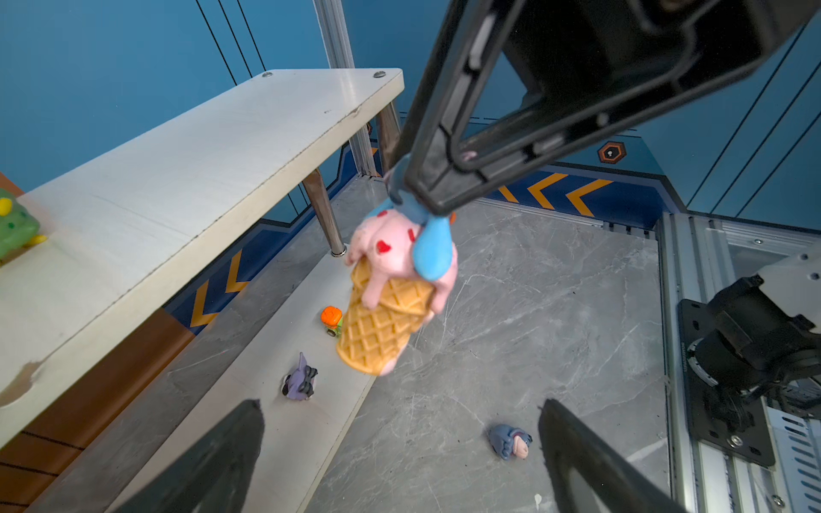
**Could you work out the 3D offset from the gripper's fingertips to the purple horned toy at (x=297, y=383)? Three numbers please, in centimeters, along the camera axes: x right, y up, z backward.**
[-12.5, -9.8, -25.1]

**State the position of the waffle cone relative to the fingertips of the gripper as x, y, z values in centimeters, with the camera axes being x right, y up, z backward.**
[-0.8, 2.7, 0.2]

